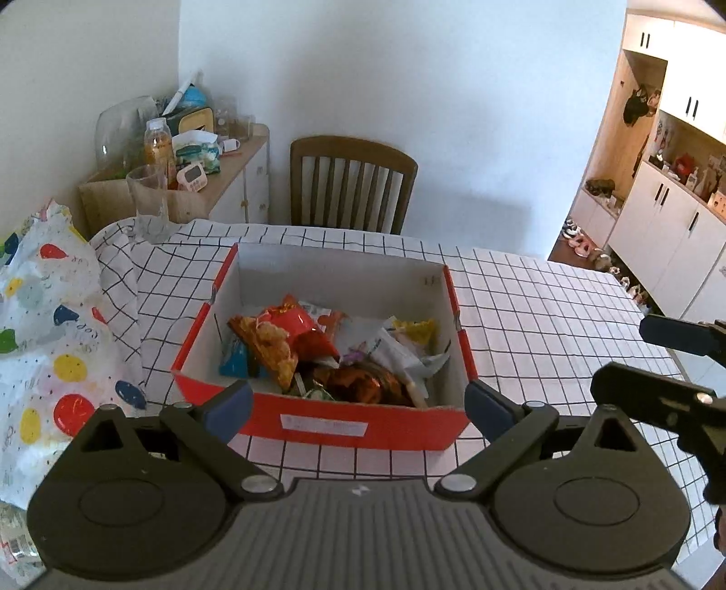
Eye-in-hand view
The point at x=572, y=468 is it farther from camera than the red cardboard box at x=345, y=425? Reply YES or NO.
NO
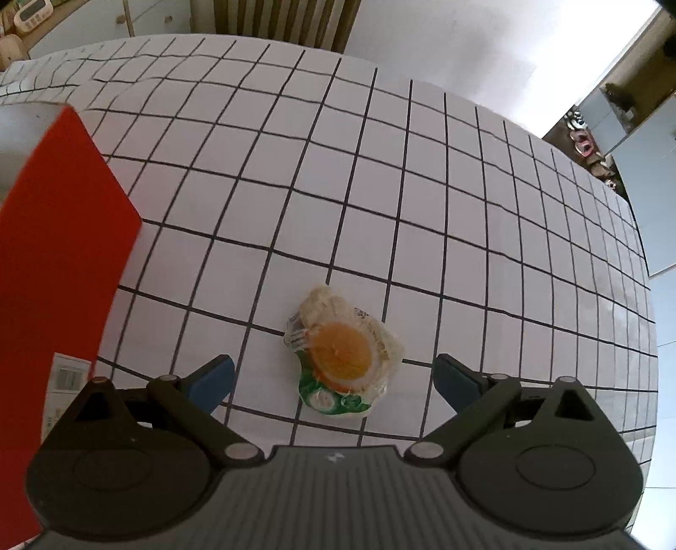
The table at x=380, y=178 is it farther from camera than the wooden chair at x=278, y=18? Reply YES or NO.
NO
